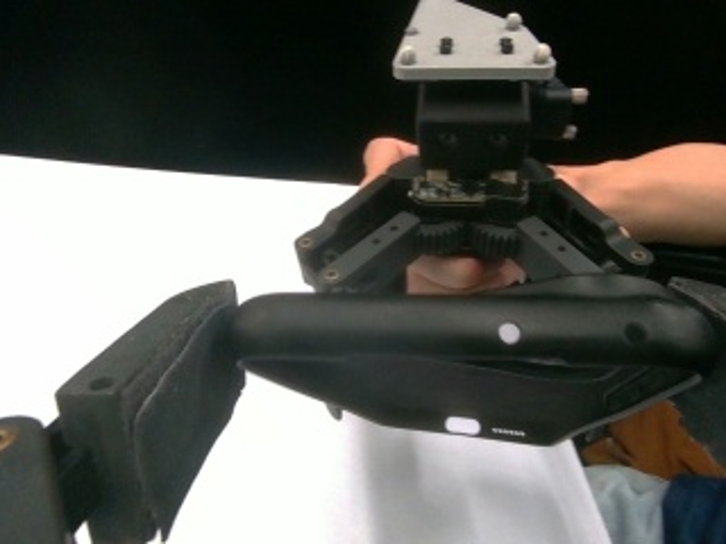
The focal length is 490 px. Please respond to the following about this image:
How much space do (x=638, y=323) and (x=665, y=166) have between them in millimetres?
356

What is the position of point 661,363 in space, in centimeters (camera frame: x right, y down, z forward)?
(4.7, 1.5, 7.4)

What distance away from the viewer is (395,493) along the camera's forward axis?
23.2cm

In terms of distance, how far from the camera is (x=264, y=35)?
2.388 ft

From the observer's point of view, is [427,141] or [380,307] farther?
[427,141]

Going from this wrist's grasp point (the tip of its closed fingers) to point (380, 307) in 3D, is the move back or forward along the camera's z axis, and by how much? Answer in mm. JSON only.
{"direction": "back", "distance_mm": 30}

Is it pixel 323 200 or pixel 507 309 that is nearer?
pixel 507 309

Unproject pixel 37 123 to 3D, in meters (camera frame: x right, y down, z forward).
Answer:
(-0.527, -0.242, 0.836)

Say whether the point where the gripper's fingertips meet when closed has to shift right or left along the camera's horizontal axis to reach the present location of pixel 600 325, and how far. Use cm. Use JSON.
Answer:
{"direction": "right", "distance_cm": 1.9}

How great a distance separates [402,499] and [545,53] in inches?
7.79

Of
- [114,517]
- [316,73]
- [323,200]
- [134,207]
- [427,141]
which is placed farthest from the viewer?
[316,73]

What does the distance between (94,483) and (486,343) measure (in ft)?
0.189

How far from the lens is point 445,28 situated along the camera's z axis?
0.190 m

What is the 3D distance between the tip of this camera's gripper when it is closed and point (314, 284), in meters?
0.092

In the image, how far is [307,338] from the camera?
84 mm

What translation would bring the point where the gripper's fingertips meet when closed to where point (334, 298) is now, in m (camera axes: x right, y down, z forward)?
(-0.023, -0.003, -0.027)

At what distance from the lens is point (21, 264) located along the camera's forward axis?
346mm

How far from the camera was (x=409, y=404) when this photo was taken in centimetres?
10.1

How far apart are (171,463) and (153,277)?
29.7cm

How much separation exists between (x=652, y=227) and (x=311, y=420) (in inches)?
11.62

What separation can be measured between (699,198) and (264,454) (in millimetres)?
354

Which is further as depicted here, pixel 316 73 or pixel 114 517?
pixel 316 73

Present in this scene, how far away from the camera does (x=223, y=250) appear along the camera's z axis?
0.382m

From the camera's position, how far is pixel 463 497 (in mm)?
232

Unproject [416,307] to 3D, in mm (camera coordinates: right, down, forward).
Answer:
(9, 6, 81)

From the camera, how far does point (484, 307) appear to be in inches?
3.10

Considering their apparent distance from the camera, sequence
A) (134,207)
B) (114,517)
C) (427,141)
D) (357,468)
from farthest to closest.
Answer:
(134,207), (357,468), (427,141), (114,517)
